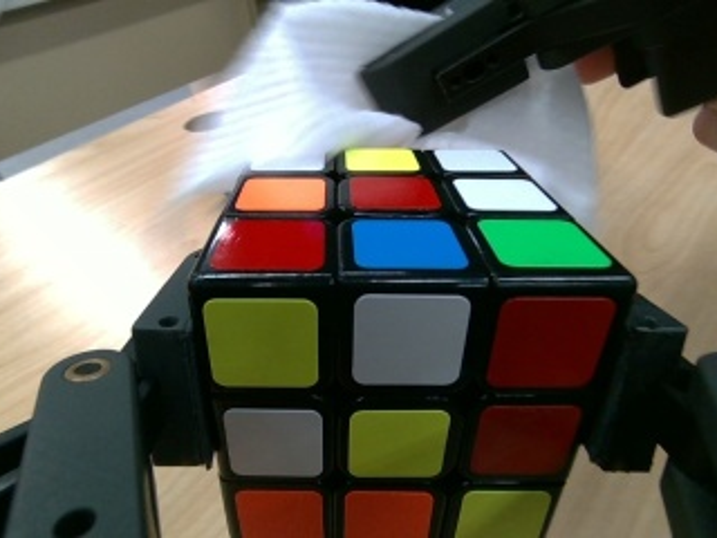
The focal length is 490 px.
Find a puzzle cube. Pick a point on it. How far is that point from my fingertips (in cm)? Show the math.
Where the fingertips would meet: at (374, 277), depth ≈ 11.2 cm
Puzzle cube: at (406, 337), depth ≈ 6.8 cm
Forward = object depth - fingertip depth = 6.8 - 11.2 = -4.4 cm
Right of the fingertips ≈ 0.1 cm
Down from the fingertips ≈ 0.8 cm
Distance = √(forward² + right² + down²) = √((-4.4)² + 0.1² + 0.8²) = 4.5 cm
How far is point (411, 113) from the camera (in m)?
0.130
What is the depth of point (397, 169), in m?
0.094
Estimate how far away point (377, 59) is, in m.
0.127
